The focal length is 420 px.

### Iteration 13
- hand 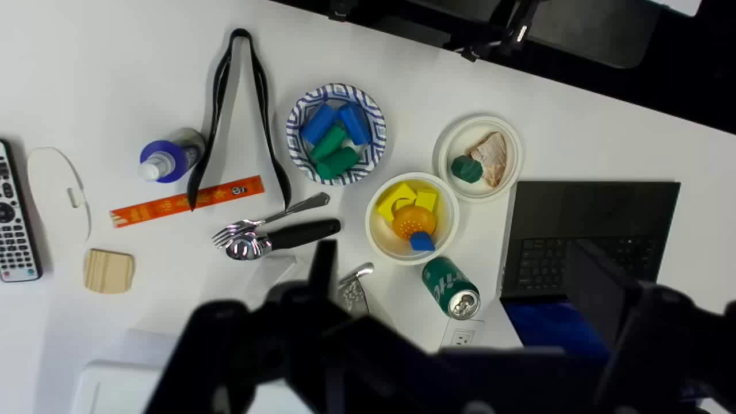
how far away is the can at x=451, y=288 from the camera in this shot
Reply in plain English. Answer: In this image, the depth of the can at x=451, y=288 is roughly 66.7cm.
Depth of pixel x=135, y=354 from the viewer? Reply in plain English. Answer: Pixel x=135, y=354 lies at roughly 69.8cm from the camera.
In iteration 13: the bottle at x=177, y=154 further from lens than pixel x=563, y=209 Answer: no

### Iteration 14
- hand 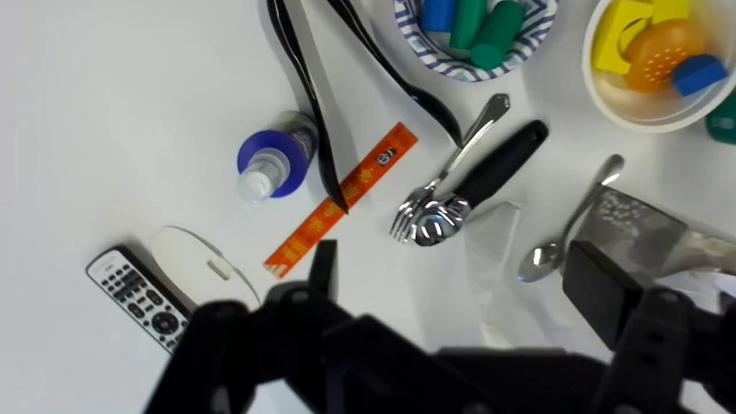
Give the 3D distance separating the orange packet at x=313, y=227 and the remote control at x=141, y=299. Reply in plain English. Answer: The vector from the orange packet at x=313, y=227 to the remote control at x=141, y=299 has a length of 20.5cm.
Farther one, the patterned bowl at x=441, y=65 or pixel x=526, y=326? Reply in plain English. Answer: Of the patterned bowl at x=441, y=65 and pixel x=526, y=326, the one sitting further away is pixel x=526, y=326.
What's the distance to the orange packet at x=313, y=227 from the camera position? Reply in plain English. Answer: In camera coordinates, the orange packet at x=313, y=227 has a depth of 48.0cm.

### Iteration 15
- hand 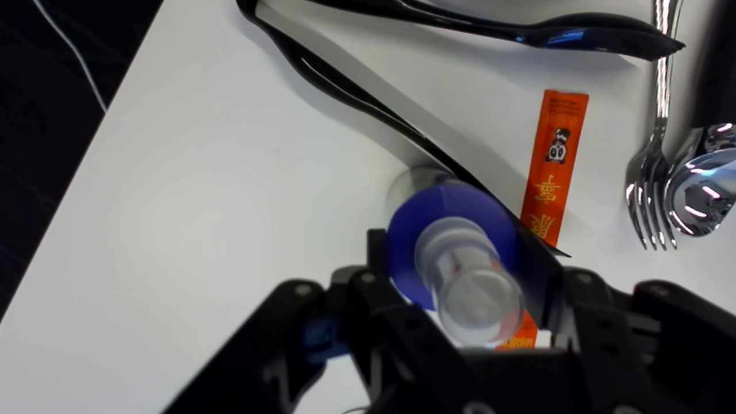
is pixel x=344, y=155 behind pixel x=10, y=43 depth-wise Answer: no

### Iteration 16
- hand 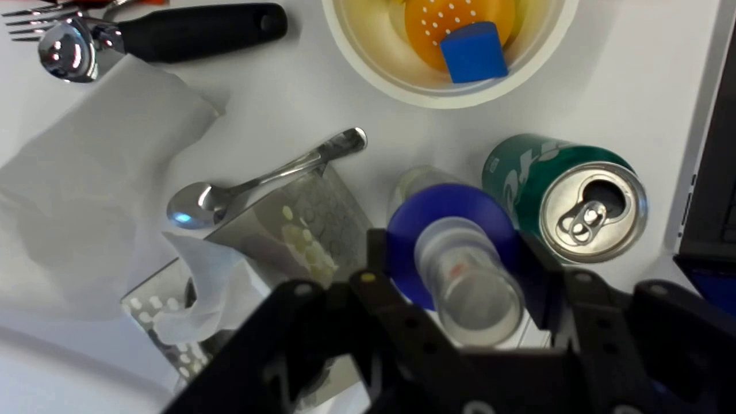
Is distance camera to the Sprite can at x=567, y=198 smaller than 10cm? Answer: no

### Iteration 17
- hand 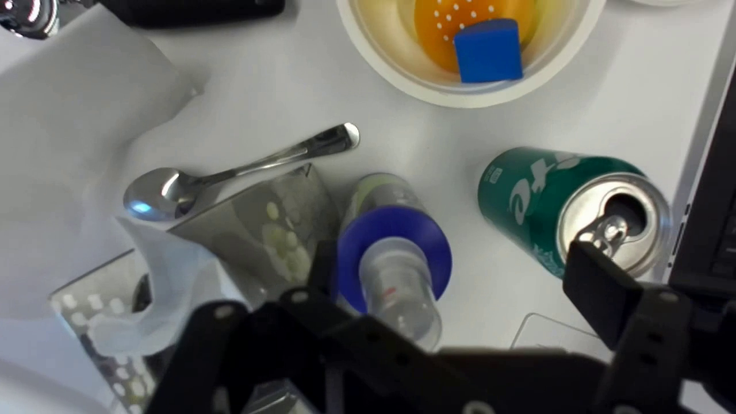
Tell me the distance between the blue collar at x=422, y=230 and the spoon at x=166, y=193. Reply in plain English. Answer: The Euclidean distance from the blue collar at x=422, y=230 to the spoon at x=166, y=193 measures 21.5cm.
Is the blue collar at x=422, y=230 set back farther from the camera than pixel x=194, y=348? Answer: yes
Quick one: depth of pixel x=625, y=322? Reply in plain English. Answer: Looking through the camera, pixel x=625, y=322 is about 12.3cm away.
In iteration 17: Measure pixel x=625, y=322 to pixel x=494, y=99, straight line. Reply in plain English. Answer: The distance separating pixel x=625, y=322 and pixel x=494, y=99 is roughly 15.4cm.
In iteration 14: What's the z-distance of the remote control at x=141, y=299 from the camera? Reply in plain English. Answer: The depth of the remote control at x=141, y=299 is 46.6cm.

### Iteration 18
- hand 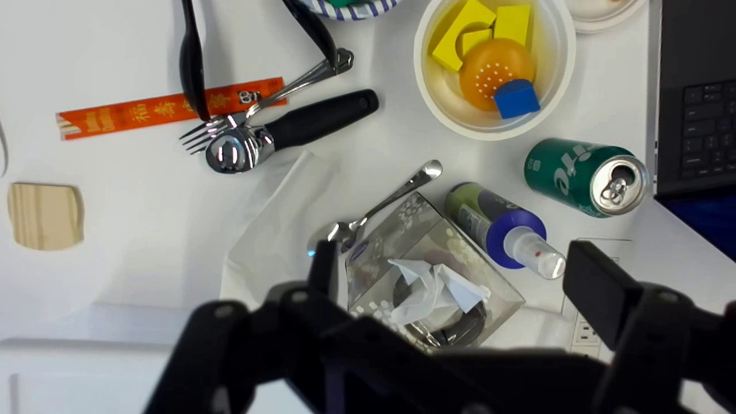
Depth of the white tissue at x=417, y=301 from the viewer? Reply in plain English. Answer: The white tissue at x=417, y=301 lies at roughly 33.2cm from the camera.
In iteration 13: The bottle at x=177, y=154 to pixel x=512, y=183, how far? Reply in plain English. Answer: The estimated distance from pixel x=512, y=183 to the bottle at x=177, y=154 is 53.4cm.
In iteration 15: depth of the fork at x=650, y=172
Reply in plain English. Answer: Seen from the camera, the fork at x=650, y=172 lies at a depth of 28.3cm.
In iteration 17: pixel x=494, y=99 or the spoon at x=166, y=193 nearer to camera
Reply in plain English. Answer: Comparing pixel x=494, y=99 and the spoon at x=166, y=193, the smaller distance from the camera belongs to pixel x=494, y=99.
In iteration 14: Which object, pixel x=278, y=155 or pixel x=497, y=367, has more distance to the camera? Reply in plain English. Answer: Of pixel x=278, y=155 and pixel x=497, y=367, the one sitting further away is pixel x=278, y=155.
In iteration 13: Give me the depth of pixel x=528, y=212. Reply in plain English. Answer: The depth of pixel x=528, y=212 is 76.3cm.
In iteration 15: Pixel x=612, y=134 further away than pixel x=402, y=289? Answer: yes
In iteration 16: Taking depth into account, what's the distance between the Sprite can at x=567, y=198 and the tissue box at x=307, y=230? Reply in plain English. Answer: The estimated distance from the tissue box at x=307, y=230 to the Sprite can at x=567, y=198 is 13.2cm.
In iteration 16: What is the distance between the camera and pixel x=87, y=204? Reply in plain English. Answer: Looking through the camera, pixel x=87, y=204 is about 31.4cm away.
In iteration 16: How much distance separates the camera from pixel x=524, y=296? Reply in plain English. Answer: Pixel x=524, y=296 appears at a camera distance of 14.9cm.
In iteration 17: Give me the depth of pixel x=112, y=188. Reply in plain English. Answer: The image puts pixel x=112, y=188 at a depth of 30.8cm.
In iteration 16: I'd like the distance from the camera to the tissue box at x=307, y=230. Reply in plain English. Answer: The range from the camera to the tissue box at x=307, y=230 is 21.8cm.
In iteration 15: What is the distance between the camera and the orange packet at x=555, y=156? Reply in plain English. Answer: From where the picture was taken, the orange packet at x=555, y=156 is about 29.3cm away.
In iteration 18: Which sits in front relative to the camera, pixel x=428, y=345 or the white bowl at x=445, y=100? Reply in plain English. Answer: Checking pixel x=428, y=345 against the white bowl at x=445, y=100, the one with less depth is pixel x=428, y=345.
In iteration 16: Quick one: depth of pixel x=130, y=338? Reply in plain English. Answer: From the lens, pixel x=130, y=338 is about 38.9cm away.
